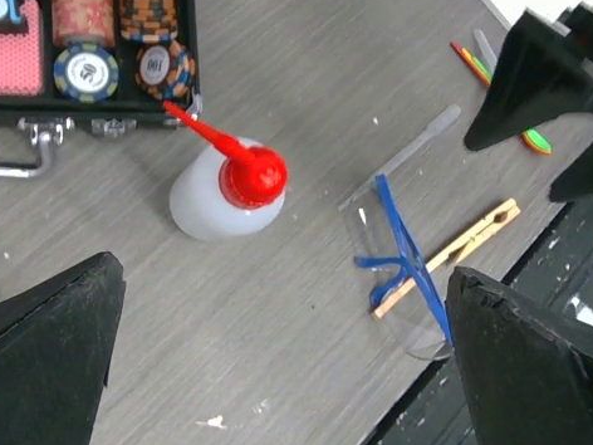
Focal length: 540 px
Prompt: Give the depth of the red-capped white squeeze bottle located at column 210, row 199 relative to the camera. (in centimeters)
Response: 31 cm

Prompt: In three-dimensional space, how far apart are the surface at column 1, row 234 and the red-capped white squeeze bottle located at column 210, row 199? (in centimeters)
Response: 16 cm

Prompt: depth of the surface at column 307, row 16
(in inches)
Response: 18 in

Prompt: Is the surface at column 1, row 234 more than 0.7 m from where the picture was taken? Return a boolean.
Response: false

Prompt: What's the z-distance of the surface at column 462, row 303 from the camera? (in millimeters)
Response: 134 mm

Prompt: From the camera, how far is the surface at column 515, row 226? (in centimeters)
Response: 52 cm

